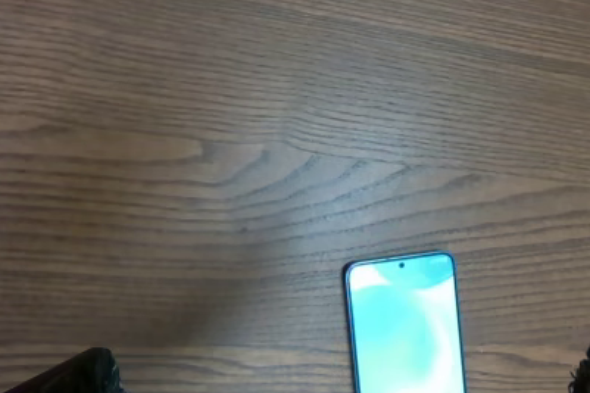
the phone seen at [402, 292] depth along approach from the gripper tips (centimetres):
18.3
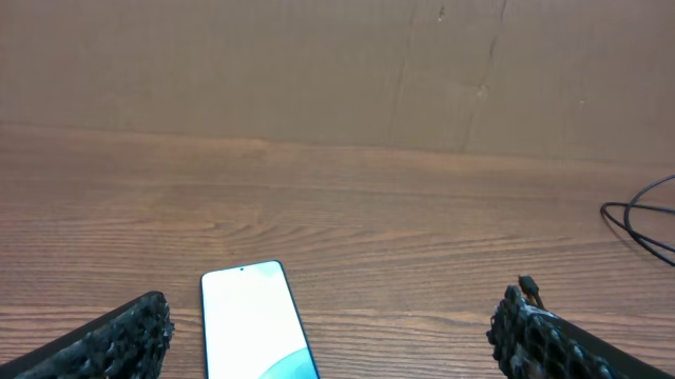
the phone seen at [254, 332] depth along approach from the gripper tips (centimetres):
11.9
